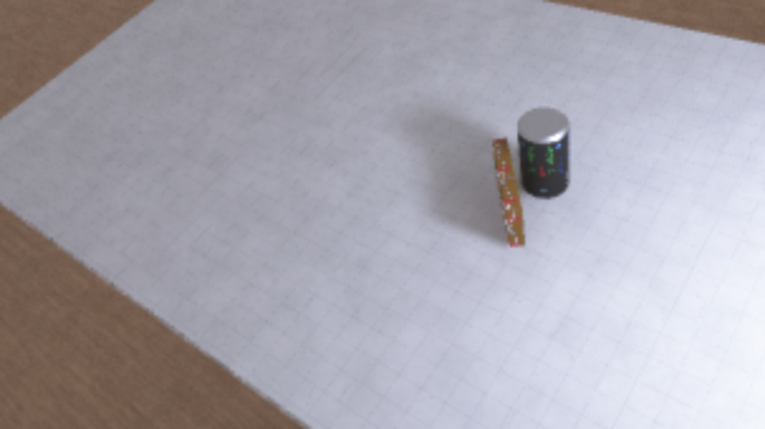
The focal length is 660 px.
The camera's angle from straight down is 40 degrees.
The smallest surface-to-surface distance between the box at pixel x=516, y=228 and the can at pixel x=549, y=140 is 12mm.
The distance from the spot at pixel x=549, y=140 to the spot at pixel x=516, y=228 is 121mm.
